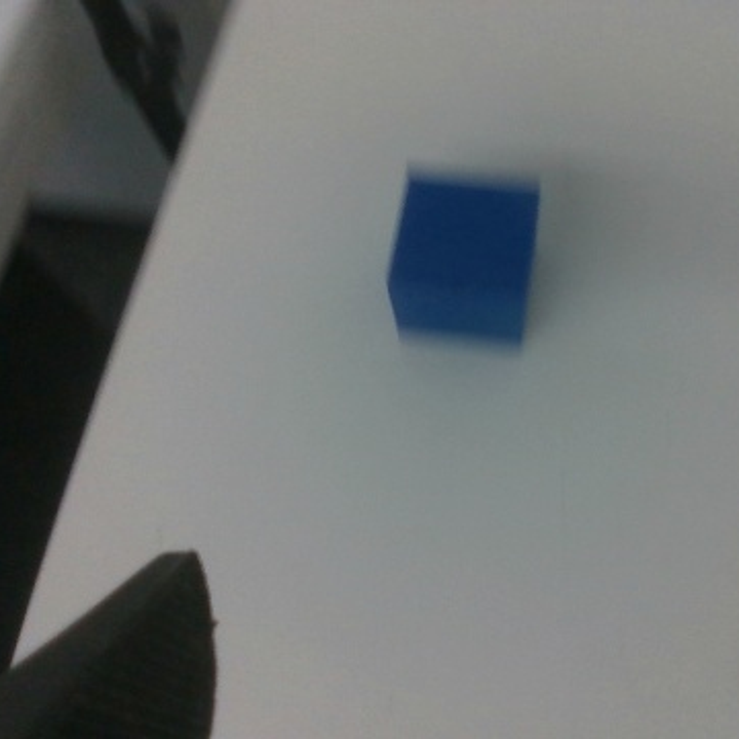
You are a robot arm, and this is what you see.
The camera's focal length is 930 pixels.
Compute the lateral displacement of the blue cube at (x=462, y=255) from the center of the fingertips.
0.7 centimetres to the left
Distance of the blue cube at (x=462, y=255) from the lens?
about 32.2 centimetres
